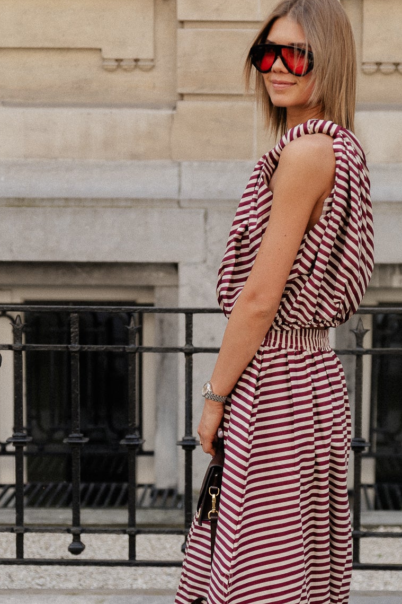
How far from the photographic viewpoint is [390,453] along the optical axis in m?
6.98

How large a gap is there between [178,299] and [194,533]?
12.0ft

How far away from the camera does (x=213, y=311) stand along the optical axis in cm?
384

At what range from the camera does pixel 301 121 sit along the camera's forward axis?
3.21 meters

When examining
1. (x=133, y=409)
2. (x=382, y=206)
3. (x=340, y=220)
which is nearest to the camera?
(x=340, y=220)

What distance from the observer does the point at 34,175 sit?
6998mm

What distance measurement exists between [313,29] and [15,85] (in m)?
4.38

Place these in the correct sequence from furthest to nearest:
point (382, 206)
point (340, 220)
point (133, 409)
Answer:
point (382, 206)
point (133, 409)
point (340, 220)

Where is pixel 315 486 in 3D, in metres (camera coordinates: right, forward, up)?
(0.31, 3.18, -0.50)

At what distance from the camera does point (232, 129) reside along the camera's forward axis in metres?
6.99

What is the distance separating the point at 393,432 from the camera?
23.5 feet

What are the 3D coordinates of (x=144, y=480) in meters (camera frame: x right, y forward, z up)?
(-0.35, 7.26, -1.11)

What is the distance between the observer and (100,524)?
21.1 feet

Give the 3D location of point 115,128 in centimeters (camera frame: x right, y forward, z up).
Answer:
(-50, 706, 102)

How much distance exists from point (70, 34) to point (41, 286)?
149 centimetres

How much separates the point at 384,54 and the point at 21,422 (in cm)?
375

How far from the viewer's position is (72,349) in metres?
4.10

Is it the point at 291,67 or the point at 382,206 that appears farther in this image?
the point at 382,206

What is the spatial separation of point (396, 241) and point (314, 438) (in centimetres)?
375

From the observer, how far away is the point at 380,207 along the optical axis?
677 cm

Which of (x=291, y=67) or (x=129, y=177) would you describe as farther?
(x=129, y=177)

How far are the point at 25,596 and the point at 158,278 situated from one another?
309cm

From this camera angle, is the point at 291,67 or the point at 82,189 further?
the point at 82,189
